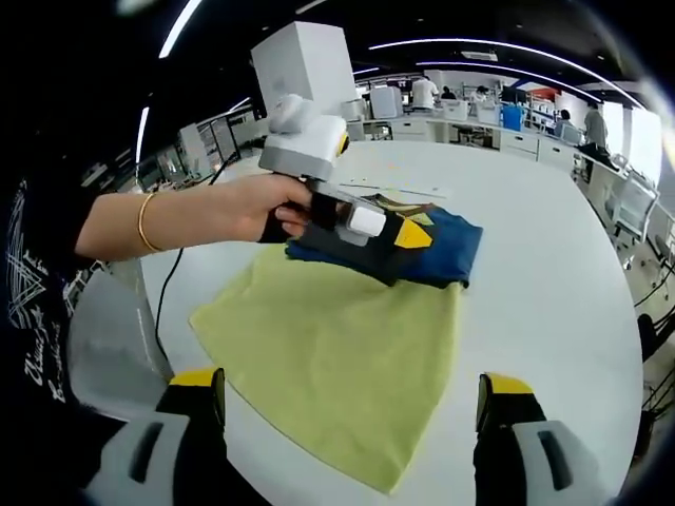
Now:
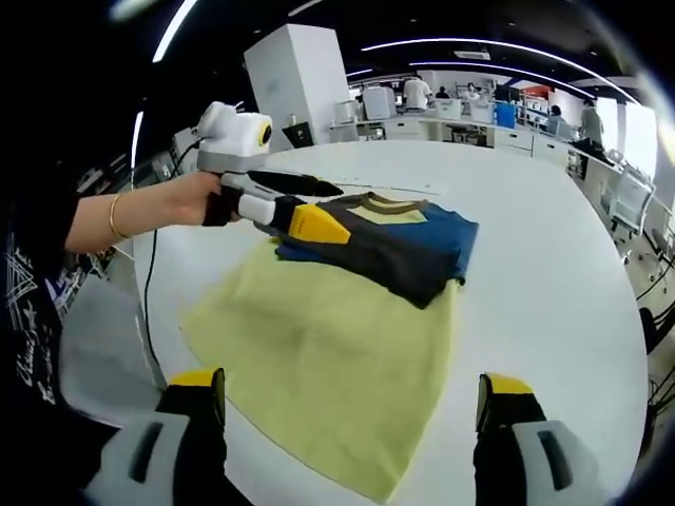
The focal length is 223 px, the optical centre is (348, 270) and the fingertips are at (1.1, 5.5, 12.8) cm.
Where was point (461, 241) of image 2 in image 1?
[465, 245]
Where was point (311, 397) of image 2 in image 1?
[321, 393]
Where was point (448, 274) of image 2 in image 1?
[453, 277]
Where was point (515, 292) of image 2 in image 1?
[516, 296]
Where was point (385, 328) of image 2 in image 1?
[392, 328]
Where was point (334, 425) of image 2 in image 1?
[342, 420]
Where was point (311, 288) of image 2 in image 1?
[320, 287]
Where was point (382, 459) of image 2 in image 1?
[387, 453]
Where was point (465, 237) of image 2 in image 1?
[470, 241]
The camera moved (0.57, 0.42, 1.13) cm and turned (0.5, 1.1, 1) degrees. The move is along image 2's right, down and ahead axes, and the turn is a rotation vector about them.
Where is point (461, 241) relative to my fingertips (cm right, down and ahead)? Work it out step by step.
Match in image 1: (465, 245)
Lens distortion: small
Corrected for the turn = (465, 245) rotated by (-0.5, -1.1, -1) degrees = (459, 245)
Parallax in y = 245 - 241 = 4 px, too small to triangulate
Depth: about 28.5 cm
Right of the camera: about 15.9 cm
Down from the camera: about -4.1 cm
From the fingertips = (right, down, depth) - fingertips = (15.9, -4.1, 28.5) - (1.1, 5.5, 12.8) = (14.8, -9.6, 15.7) cm
Is that point where the fingertips would close? no
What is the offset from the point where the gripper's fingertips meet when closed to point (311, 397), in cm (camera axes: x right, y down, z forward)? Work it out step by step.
Match in image 1: (321, 393)
Lens distortion: too large to triangulate
Depth: about 17.9 cm
Right of the camera: about -3.4 cm
Down from the camera: about 11.7 cm
From the fingertips = (right, down, depth) - fingertips = (-3.4, 11.7, 17.9) - (1.1, 5.5, 12.8) = (-4.5, 6.2, 5.1) cm
Is that point where the fingertips would close? no
